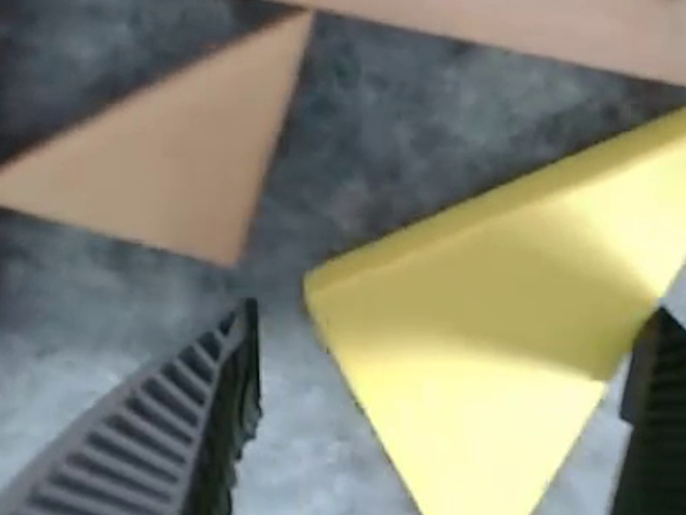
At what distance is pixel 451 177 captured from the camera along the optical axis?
11.8 cm

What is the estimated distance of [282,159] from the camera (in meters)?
0.11

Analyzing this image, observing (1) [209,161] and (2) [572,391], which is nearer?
(1) [209,161]

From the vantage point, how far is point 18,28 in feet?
0.34

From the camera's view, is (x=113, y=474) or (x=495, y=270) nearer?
(x=113, y=474)

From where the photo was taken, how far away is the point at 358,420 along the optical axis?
0.14 m

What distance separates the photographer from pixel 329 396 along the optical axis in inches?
5.31

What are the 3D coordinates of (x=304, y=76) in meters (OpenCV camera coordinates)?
(-0.005, -0.025, 0.109)

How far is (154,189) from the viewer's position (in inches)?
4.18

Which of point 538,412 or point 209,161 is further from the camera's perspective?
point 538,412

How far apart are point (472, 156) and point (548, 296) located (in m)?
0.02

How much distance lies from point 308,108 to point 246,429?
0.155 ft

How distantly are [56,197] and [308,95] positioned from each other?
0.04 meters

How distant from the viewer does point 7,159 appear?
11.0cm

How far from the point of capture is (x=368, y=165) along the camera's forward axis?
11.6 centimetres

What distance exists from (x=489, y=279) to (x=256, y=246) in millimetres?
36

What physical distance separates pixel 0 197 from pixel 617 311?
0.09 m

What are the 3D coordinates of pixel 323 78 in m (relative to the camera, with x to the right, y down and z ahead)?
(-0.003, -0.025, 0.109)

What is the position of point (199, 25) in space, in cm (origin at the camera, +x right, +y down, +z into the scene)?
(-1.9, -3.1, 10.4)

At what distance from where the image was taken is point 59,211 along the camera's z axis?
0.346ft
